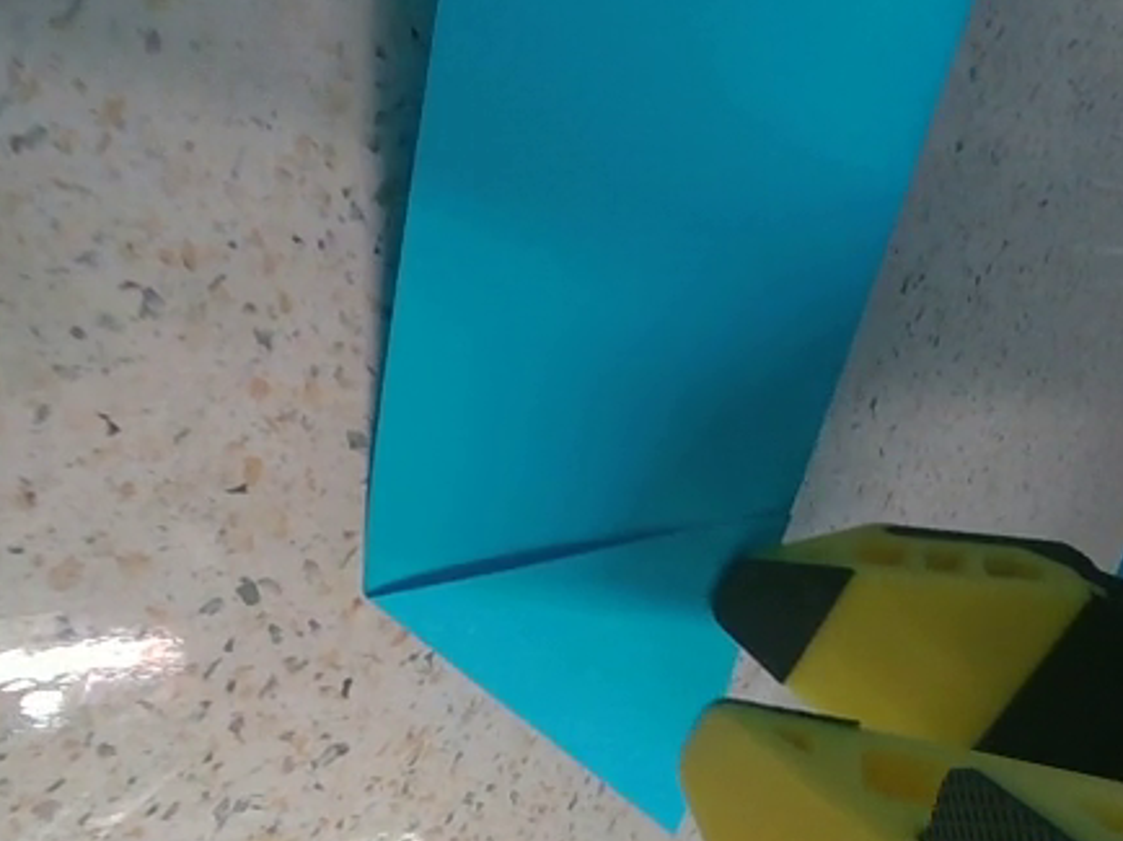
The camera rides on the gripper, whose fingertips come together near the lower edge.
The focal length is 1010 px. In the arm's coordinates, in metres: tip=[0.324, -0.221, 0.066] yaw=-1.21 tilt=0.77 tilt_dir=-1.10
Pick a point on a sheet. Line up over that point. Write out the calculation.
Sheet: pixel (653, 285)
Going straight down, the gripper lands at: (151, 582)
Offset right in the image ~ 0.082 m
Offset up in the image ~ 0.028 m
Image right, in the arm's axes = (cos(yaw), sin(yaw)) = (cos(-1.21), sin(-1.21)) = (0.353, -0.936)
Image up, in the arm's axes = (-sin(yaw), cos(yaw)) = (0.936, 0.353)
Move = offset right * image right + offset up * image up = 0.082 * (0.353, -0.936) + 0.028 * (0.936, 0.353) = (0.055, -0.067) m
Goal = tip + move = (0.324, -0.221) + (0.055, -0.067) = (0.379, -0.288) m
Length of the move = sqrt(0.055**2 + (-0.067)**2) = 0.087 m
Already lined up (within 0.02 m)? 0.087 >= 0.02, so no
